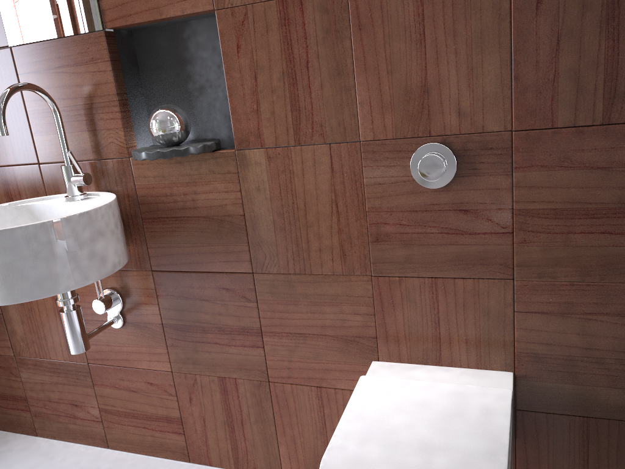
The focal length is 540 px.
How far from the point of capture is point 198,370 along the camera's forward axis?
156 centimetres

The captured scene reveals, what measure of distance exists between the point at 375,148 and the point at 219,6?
0.48 metres

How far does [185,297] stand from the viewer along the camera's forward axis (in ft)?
4.92

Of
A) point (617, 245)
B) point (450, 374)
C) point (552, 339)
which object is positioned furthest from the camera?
point (450, 374)

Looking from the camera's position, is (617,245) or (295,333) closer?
(617,245)

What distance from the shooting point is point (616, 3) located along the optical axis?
0.96 metres

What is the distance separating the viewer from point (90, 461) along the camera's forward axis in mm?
1745

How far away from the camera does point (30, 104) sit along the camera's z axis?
1489 mm

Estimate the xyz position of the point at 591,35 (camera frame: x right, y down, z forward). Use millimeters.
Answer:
(507, -361, 983)

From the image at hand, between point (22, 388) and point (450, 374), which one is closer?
point (450, 374)

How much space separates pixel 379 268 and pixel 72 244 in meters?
0.70

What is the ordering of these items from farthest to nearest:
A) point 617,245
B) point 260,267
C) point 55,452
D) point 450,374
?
point 55,452
point 260,267
point 450,374
point 617,245

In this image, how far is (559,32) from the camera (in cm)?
100

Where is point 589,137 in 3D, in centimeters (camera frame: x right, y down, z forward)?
(53, -19, 103)

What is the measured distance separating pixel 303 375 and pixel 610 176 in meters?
0.87

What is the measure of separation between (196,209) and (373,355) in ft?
1.92

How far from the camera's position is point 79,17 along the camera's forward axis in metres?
1.35

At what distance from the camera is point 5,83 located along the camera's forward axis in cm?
150

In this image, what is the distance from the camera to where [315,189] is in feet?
4.17

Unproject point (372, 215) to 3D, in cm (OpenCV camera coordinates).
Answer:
(14, -4, 124)

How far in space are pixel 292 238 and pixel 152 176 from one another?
41 centimetres

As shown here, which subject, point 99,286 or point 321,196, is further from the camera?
point 99,286

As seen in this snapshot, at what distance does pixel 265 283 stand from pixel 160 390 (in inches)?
21.2
